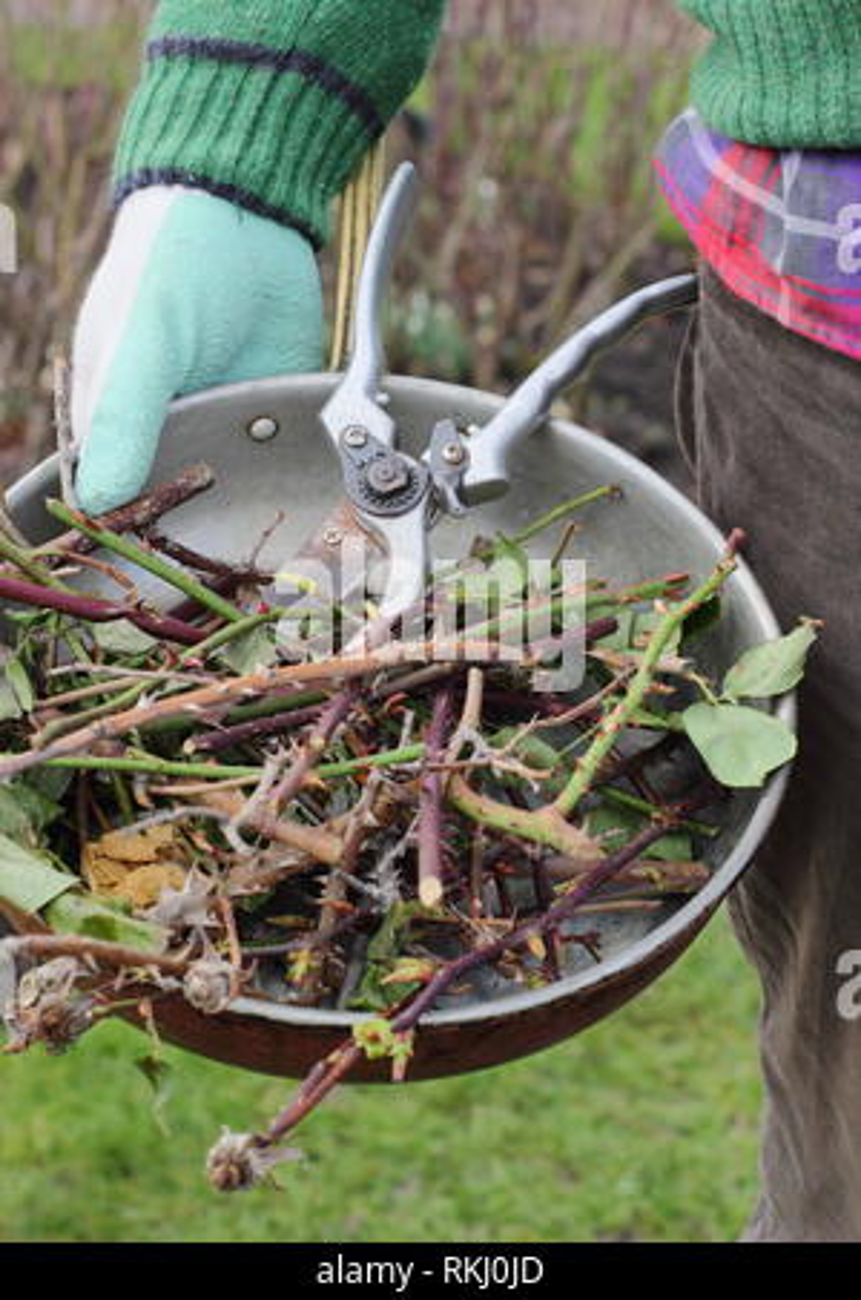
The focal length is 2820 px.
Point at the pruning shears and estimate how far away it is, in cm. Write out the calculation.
Pixel: (449, 451)
Edges: (380, 618), (673, 279)
Size in the image = √((673 - 380)² + (618 - 279)²) = 448 px
Real size ≈ 17.0 cm
Depth = focal length × real size / size in the image = 2820 × 17.0 / 448 = 107.0 cm
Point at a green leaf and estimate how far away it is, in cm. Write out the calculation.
Pixel: (104, 922)
Edges: (47, 908), (165, 942)
Size in the image = √((165 - 47)² + (942 - 908)²) = 123 px
Real size ≈ 4.1 cm
Depth = focal length × real size / size in the image = 2820 × 4.1 / 123 = 94.0 cm
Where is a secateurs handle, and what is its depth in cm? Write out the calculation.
Pixel: (368, 319)
Edges: (337, 446), (403, 165)
Size in the image = √((403 - 337)² + (446 - 165)²) = 289 px
Real size ≈ 11.4 cm
Depth = focal length × real size / size in the image = 2820 × 11.4 / 289 = 111.2 cm
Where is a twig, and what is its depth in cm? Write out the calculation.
Pixel: (641, 687)
Edges: (558, 810), (733, 538)
Size in the image = √((733 - 558)² + (810 - 538)²) = 323 px
Real size ≈ 11.2 cm
Depth = focal length × real size / size in the image = 2820 × 11.2 / 323 = 97.8 cm
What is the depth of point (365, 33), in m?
1.170
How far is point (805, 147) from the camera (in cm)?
102.8
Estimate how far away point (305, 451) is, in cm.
114.3
